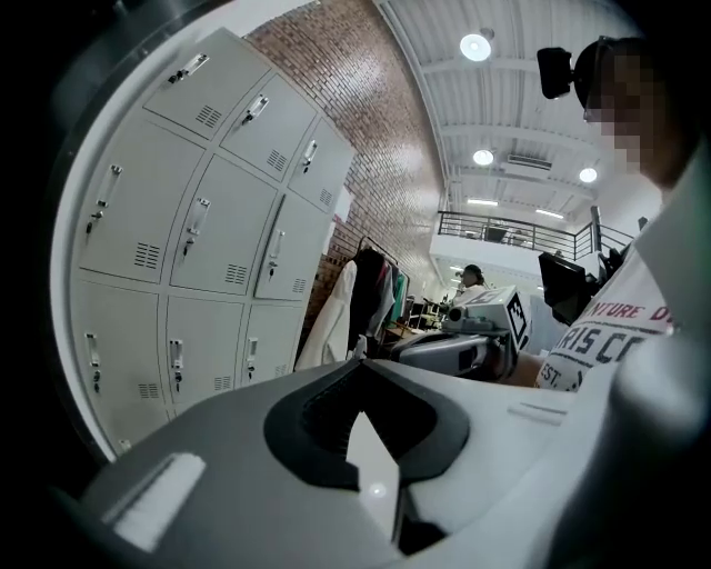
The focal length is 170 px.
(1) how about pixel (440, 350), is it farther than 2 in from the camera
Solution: yes
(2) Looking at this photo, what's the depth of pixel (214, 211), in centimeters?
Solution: 41 cm
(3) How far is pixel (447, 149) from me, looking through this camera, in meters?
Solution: 4.07 m
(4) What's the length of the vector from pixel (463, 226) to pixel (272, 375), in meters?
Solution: 5.94 m
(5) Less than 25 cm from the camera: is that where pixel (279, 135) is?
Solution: no
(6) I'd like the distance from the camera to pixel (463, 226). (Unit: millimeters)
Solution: 4657 mm
